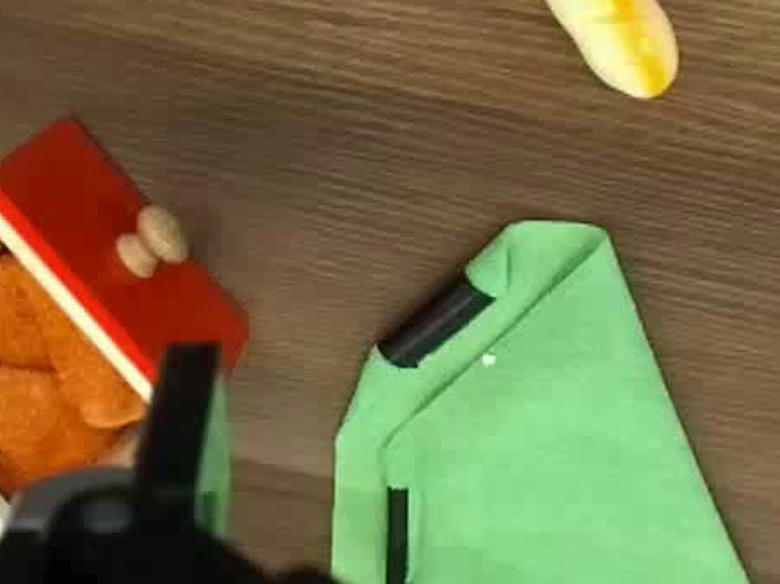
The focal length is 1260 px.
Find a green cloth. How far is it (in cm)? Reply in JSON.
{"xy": [548, 449], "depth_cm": 50.3}
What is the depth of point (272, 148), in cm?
48.5
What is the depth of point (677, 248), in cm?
47.1
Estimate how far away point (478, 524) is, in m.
0.520
